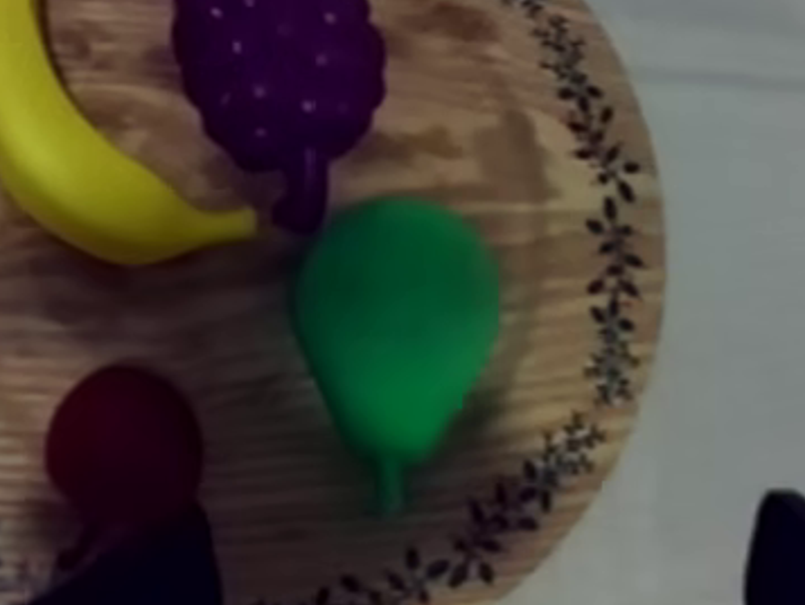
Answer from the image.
How far into the scene is the pear, counting from the camera? Reply in plain English. Answer: The distance between the lens and the pear is 242 millimeters.
How wide do my fingers need to spread to hold the pear? Reply in plain English. Answer: In reality, the pear is 60 millimeters wide.
